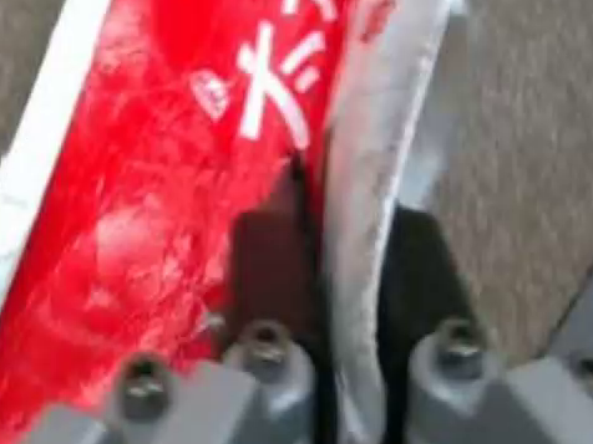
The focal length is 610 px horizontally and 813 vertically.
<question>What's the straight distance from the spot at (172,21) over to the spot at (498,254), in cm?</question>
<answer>11.7 centimeters</answer>
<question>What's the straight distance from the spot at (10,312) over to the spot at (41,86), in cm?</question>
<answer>3.9 centimeters</answer>
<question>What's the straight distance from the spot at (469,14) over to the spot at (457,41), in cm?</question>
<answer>1.0 centimeters</answer>
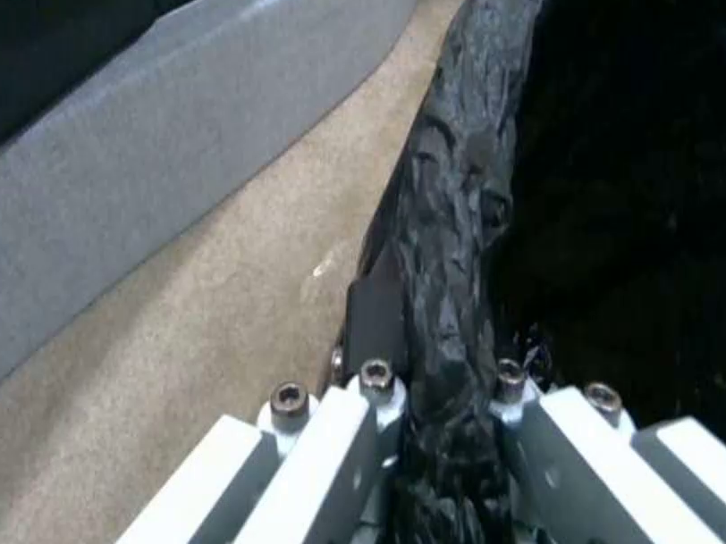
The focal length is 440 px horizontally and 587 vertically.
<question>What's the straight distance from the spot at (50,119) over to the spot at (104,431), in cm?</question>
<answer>22.3 centimeters</answer>
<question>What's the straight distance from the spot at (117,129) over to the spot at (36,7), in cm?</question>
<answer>10.5 centimeters</answer>
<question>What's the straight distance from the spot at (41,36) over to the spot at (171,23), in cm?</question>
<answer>12.8 centimeters</answer>
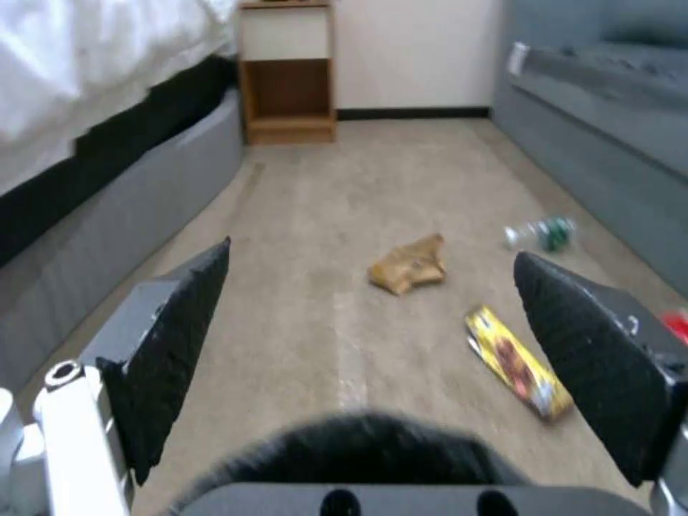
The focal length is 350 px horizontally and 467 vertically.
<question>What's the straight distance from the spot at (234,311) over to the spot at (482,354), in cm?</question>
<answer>50.3 centimeters</answer>
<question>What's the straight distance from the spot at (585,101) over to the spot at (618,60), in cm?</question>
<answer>10.2 centimeters</answer>
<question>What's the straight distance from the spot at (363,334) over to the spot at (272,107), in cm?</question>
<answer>138.0 centimeters</answer>
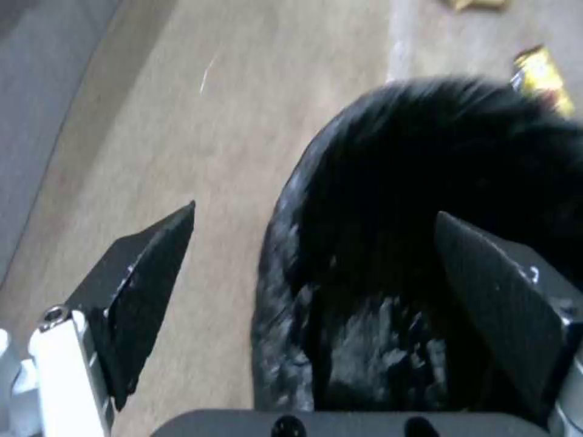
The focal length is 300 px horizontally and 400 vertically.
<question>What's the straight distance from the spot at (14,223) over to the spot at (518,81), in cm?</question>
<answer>86.4 centimeters</answer>
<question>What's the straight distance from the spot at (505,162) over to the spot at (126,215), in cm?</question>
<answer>47.4 centimeters</answer>
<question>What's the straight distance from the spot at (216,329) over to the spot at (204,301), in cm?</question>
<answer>3.5 centimeters</answer>
